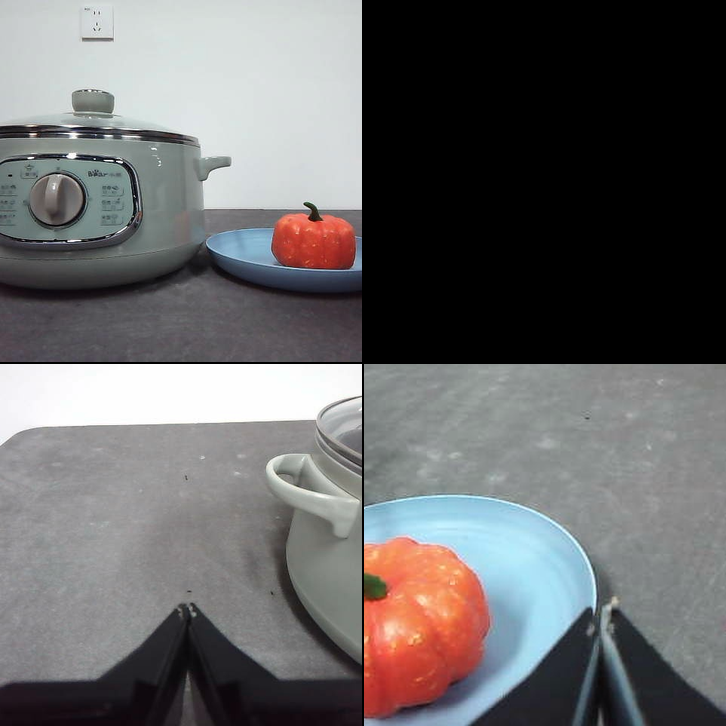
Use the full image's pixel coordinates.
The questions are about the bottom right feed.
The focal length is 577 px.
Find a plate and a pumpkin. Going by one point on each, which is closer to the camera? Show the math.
Plate: pixel (528, 553), depth ≈ 34.3 cm
Pumpkin: pixel (395, 623), depth ≈ 23.6 cm
Depths: 23.6 < 34.3
Closer to the camera: pumpkin
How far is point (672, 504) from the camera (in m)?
0.394
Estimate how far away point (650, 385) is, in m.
0.570
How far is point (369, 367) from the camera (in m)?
0.641
